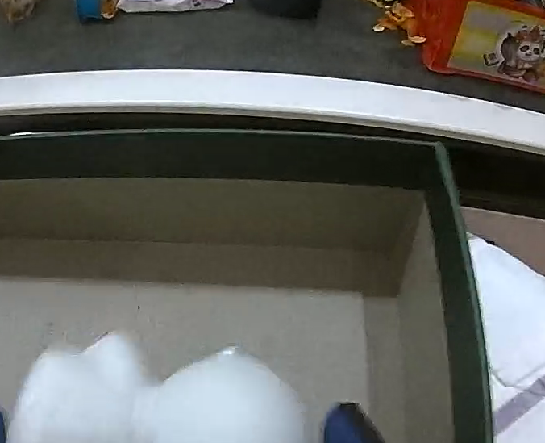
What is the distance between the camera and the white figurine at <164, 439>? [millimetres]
Approx. 99 mm.
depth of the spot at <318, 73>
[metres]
Approx. 0.714 m.
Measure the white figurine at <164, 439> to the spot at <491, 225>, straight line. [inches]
Approx. 31.6 in.
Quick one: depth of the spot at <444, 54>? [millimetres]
Approx. 717 mm.
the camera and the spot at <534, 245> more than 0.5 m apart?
Yes.
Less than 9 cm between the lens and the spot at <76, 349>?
No.
